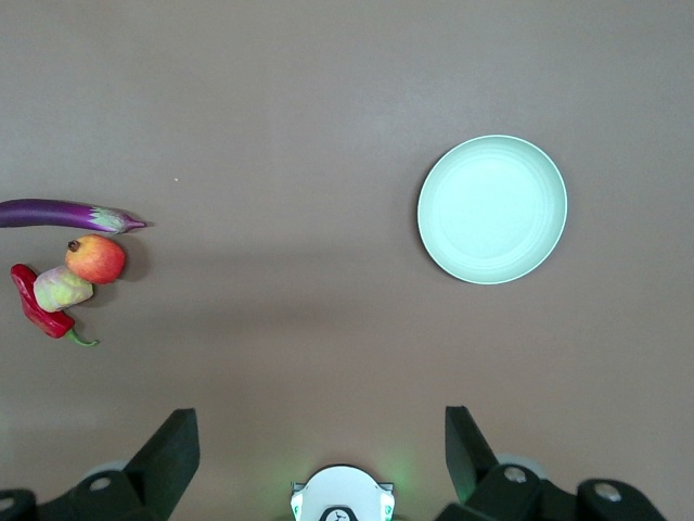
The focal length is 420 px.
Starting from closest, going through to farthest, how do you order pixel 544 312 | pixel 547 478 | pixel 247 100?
pixel 247 100 < pixel 544 312 < pixel 547 478

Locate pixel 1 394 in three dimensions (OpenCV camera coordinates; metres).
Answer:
(-0.632, 0.240, 0.755)

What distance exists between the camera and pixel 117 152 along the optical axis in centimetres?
65.7

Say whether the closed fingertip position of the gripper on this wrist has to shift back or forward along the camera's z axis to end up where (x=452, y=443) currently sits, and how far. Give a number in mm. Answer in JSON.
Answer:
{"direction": "back", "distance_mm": 26}

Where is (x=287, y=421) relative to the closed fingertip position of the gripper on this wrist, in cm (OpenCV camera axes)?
(-9.9, 22.2, 57.7)

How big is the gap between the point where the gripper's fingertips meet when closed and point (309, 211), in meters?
0.521

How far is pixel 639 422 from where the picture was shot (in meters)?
0.713

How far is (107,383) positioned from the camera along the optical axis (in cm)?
74.2

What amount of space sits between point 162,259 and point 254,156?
0.231 meters

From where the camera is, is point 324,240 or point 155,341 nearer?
point 324,240

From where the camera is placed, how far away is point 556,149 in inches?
24.66

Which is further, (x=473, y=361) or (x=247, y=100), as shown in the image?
(x=473, y=361)

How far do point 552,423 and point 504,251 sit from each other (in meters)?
0.322

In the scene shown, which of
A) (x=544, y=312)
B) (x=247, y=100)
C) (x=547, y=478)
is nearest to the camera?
(x=247, y=100)

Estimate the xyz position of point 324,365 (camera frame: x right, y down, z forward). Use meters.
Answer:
(-0.043, 0.175, 0.716)

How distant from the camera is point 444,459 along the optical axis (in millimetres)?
744

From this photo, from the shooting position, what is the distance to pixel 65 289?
648 mm

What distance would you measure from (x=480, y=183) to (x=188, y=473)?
1.936 feet

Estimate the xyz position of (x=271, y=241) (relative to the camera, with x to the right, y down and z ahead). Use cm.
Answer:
(-12.5, -3.3, 67.5)

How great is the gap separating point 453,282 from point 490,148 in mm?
214

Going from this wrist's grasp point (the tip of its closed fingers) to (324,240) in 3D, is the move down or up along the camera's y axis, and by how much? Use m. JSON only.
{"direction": "up", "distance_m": 0.094}

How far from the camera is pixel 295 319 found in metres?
0.701

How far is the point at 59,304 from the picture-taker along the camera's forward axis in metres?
0.654

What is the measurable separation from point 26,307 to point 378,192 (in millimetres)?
603

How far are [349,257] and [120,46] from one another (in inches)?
18.51

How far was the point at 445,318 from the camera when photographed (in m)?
0.689
